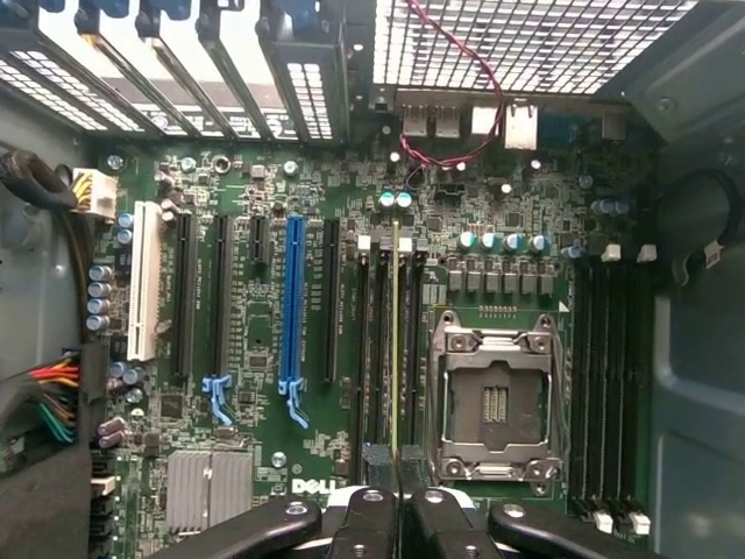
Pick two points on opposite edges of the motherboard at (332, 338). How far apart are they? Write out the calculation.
Real span ~ 29.7 cm
Opposite edges: (111, 352), (631, 321)
Apparent span = sqrt((631 - 111)**2 + (352 - 321)**2) = 521 px
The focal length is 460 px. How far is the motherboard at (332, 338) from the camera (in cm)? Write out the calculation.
Depth = focal length * real span / apparent span = 460 * 29.7 / 521 = 26.2 cm
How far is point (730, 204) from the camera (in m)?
0.210
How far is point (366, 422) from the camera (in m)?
0.258
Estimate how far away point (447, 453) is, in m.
0.255
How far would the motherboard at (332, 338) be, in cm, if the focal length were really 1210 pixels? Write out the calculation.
Depth = focal length * real span / apparent span = 1210 * 29.7 / 521 = 69.0 cm
